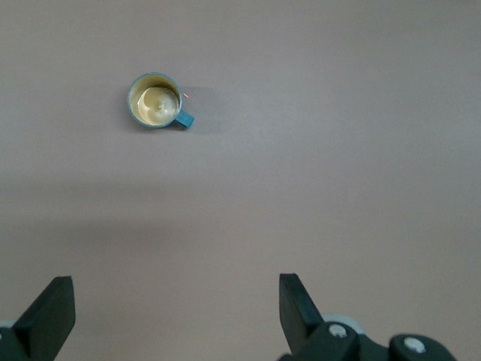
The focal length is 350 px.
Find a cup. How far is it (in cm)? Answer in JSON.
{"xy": [154, 96], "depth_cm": 61.5}
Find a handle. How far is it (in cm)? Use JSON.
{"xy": [184, 118], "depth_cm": 60.0}
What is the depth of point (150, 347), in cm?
62.6
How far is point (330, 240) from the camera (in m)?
0.633
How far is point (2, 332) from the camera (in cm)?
10.7
